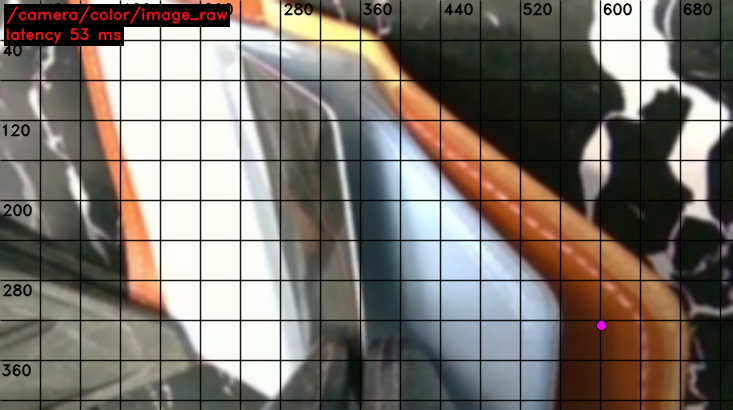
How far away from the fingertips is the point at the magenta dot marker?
0.045 m
